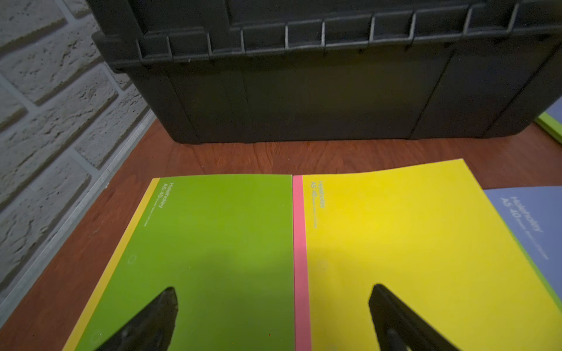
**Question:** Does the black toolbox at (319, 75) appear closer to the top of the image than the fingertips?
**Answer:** yes

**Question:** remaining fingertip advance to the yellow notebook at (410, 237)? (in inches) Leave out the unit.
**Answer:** 2.0

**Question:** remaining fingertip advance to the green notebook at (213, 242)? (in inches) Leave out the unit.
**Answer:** 2.4

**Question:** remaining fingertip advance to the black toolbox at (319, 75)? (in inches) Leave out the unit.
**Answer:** 4.7

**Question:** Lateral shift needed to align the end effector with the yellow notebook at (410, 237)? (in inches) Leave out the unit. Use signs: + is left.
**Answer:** -3.9

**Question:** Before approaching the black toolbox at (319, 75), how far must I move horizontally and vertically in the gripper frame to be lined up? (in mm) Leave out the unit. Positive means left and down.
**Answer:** [-35, -86]

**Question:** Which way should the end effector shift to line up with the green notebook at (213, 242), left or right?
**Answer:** left

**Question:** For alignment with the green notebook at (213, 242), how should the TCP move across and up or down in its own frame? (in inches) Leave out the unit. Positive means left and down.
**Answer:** [2.1, 1.2]

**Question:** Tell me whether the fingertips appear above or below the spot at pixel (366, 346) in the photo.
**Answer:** above

